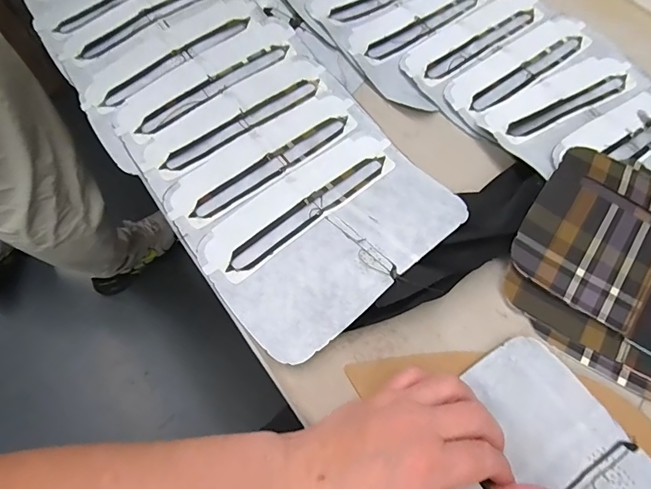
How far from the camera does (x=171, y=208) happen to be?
34.7 cm

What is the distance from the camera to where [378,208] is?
1.134 ft

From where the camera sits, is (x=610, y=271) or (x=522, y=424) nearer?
(x=522, y=424)

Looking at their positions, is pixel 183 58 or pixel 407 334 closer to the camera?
pixel 407 334

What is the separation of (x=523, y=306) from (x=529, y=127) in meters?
0.165

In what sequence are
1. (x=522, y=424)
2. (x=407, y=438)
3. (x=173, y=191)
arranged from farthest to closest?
1. (x=173, y=191)
2. (x=522, y=424)
3. (x=407, y=438)

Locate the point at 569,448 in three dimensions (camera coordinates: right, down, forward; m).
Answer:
(0.159, 0.133, 0.276)

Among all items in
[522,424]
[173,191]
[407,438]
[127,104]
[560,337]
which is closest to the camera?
[407,438]

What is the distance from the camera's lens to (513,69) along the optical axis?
42.5 centimetres

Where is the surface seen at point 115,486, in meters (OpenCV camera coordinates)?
(-0.114, 0.132, 0.230)

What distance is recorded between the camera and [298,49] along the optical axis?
41.4 centimetres

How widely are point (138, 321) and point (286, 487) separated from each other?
1089 millimetres

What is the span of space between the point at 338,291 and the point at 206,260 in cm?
10.7

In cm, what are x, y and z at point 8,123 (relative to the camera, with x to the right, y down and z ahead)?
(-44.0, -16.7, 58.7)

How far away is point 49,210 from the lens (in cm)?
72.8

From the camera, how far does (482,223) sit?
331mm

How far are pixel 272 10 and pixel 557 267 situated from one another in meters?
0.366

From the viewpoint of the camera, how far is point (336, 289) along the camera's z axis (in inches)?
12.07

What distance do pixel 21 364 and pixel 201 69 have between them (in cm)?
115.4

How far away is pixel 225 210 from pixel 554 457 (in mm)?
296

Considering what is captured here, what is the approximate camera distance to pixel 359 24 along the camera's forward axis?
44.1 cm

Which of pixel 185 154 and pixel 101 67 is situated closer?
pixel 185 154

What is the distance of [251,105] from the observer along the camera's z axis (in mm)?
389
